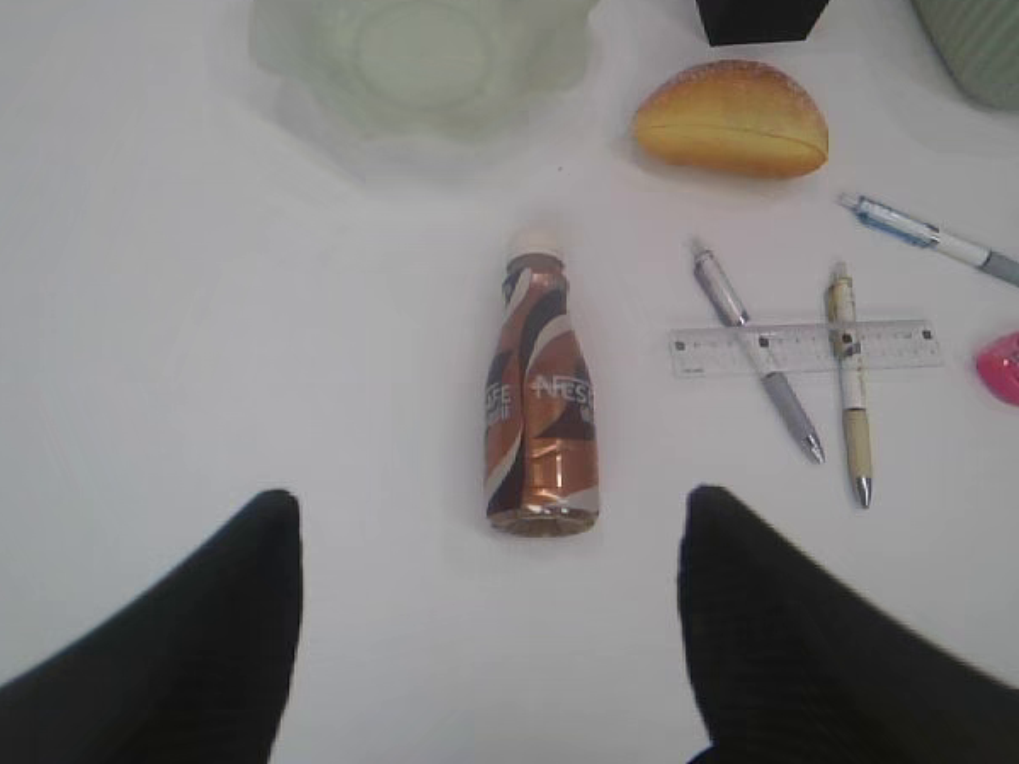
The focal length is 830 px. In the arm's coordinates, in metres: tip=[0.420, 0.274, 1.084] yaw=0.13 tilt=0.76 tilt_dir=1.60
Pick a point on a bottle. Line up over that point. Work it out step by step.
Bottle: pixel (541, 397)
Where the gripper would land: (420, 638)
Gap right in the picture ≈ 0.054 m
Gap up in the picture ≈ 0.109 m
Picture right, in the arm's axes = (cos(yaw), sin(yaw)) = (cos(0.13), sin(0.13)) = (0.992, 0.130)
Picture up, in the arm's axes = (-sin(yaw), cos(yaw)) = (-0.130, 0.992)
Move = gap right * picture right + gap up * picture up = 0.054 * (0.992, 0.130) + 0.109 * (-0.130, 0.992) = (0.039, 0.115) m
New position = tip + move = (0.420, 0.274) + (0.039, 0.115) = (0.459, 0.389) m
Length of the move = sqrt(0.039^2 + 0.115^2) = 0.121 m
Lined up before moving (within 0.02 m)? 0.121 >= 0.02, so no
